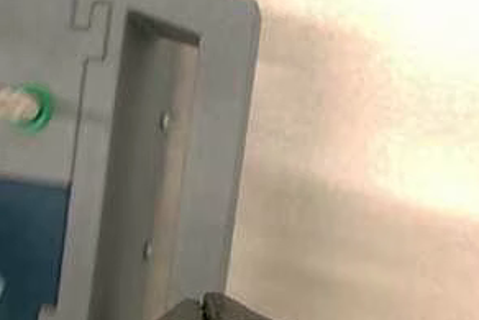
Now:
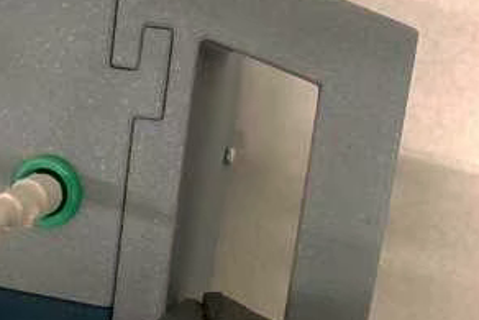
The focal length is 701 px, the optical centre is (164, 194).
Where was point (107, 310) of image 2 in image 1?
[66, 190]
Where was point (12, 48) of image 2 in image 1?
[11, 17]
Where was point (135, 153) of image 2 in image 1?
[86, 81]
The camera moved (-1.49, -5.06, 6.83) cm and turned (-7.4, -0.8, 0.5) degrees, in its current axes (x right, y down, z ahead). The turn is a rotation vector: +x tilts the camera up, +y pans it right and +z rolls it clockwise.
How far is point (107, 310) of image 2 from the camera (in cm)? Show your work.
Same point in image 1: (66, 190)
Lens distortion: small
Corrected for the turn = (66, 190) rotated by (7.4, 0.8, -0.5) degrees = (75, 100)
Disparity in y = 100 - 310 = -210 px
Pixels from centre = 100 - 194 = -94 px
Depth = (focal length · move down - pixels from centre · move ahead) / disparity = (701 · (-5.06) - (-94) · 6.83) / (-210) = (-3547.06 - (-642.02)) / (-210) = -2905.04 / (-210) = 13.8 cm
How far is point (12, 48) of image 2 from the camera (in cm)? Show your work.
Same point in image 1: (11, 17)
Lens distortion: small
Corrected for the turn = (11, 17) rotated by (7.4, 0.8, -0.5) degrees = (13, -81)
Disparity in y = -81 - 48 = -129 px
Pixels from centre = -81 - 194 = -275 px
Depth = (focal length · move down - pixels from centre · move ahead) / disparity = (701 · (-5.06) - (-275) · 6.83) / (-129) = (-3547.06 - (-1878.25)) / (-129) = -1668.81 / (-129) = 12.9 cm
